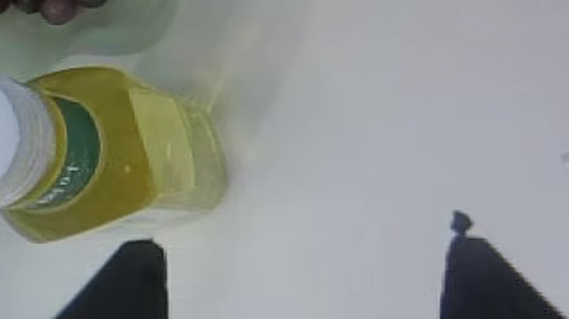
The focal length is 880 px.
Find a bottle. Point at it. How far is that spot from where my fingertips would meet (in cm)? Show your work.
Where the fingertips would meet: pixel (304, 303), depth ≈ 12.0 cm
Bottle: pixel (79, 149), depth ≈ 29.4 cm
Ahead = object depth - fingertip depth = 29.4 - 12.0 = 17.4 cm
Right of the fingertips ≈ -7.1 cm
Down from the fingertips ≈ -0.6 cm
Straight-line distance = √(ahead² + right² + down²) = √(17.4² + (-7.1)² + (-0.6)²) = 18.8 cm
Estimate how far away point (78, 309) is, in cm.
9.7
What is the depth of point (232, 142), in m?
0.454
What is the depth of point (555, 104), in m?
0.431
